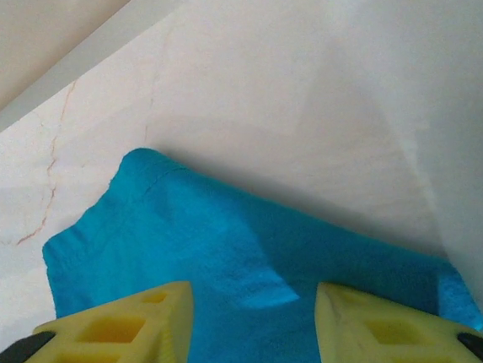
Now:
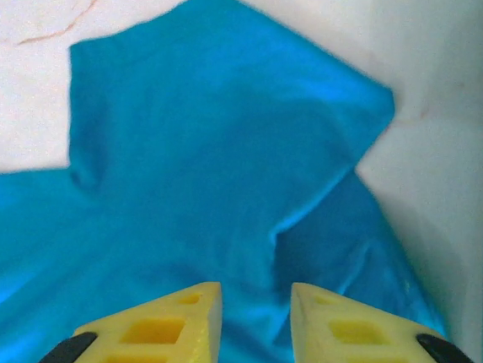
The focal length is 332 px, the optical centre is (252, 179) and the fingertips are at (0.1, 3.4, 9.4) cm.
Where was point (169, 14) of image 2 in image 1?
[107, 195]
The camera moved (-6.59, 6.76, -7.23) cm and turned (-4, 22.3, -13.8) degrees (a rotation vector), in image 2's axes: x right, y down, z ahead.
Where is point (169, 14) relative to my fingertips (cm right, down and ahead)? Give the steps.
Match in image 1: (107, 195)
Lens distortion: small
Corrected for the turn = (107, 195) rotated by (4, -22.3, 13.8) degrees = (-86, 108)
Shift in x = -86 - 169 = -255 px
Pixels from centre = -86 - 252 = -338 px
Depth = (focal length * move right - pixels from centre * move ahead) / shift = (332 * (-6.59) - (-338) * (-7.23)) / (-255) = (-2187.88 - 2443.74) / (-255) = -4631.62 / (-255) = 18.2 cm
Right of the camera = (x - centre x) * depth / focal length = (169 - 252) * 18.2 / 332 = -4.5 cm
Down from the camera = (y - centre y) * depth / focal length = (14 - 179) * 18.2 / 332 = -9.0 cm
Offset = (right, down, depth) - fingertips = (-4.5, -9.0, 18.2) - (0.1, 3.4, 9.4) = (-4.6, -12.4, 8.8) cm
If I closed now, would that point be between the fingertips? no
